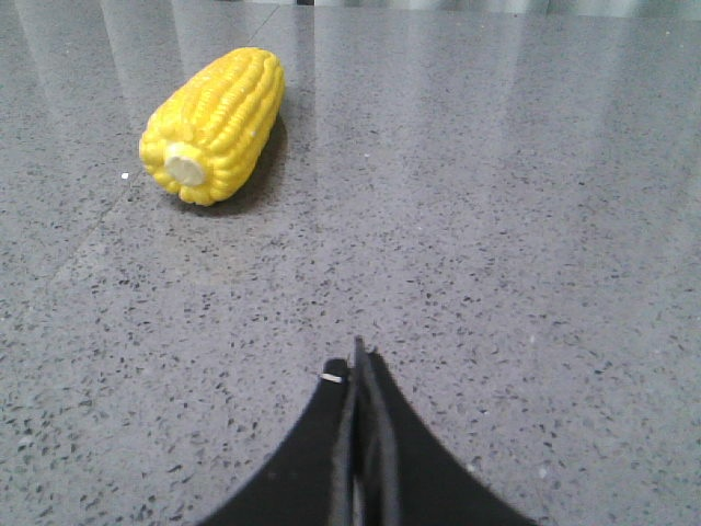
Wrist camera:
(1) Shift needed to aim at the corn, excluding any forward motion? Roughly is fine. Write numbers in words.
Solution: Six centimetres left and four centimetres up.
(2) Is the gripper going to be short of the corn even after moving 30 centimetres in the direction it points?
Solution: Nope.
